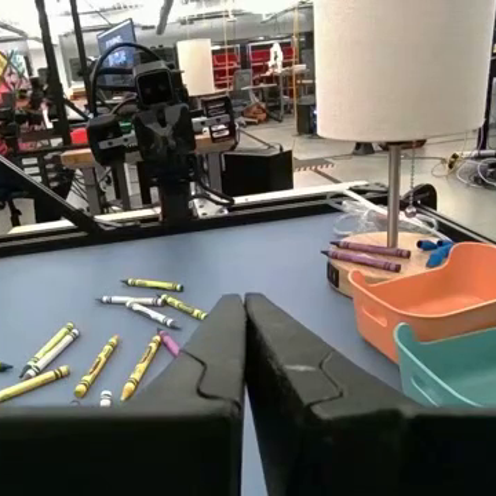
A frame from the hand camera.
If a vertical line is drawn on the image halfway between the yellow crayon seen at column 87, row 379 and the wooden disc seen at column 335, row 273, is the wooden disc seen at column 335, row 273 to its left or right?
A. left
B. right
B. right
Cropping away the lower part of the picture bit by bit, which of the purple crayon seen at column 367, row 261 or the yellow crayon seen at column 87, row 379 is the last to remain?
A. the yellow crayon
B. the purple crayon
B. the purple crayon
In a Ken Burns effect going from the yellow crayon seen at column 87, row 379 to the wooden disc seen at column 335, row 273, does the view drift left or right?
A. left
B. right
B. right
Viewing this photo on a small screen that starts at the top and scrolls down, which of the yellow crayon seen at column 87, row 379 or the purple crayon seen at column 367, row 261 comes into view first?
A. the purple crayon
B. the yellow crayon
A. the purple crayon
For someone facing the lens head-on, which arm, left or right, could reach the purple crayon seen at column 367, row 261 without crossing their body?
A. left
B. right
A. left
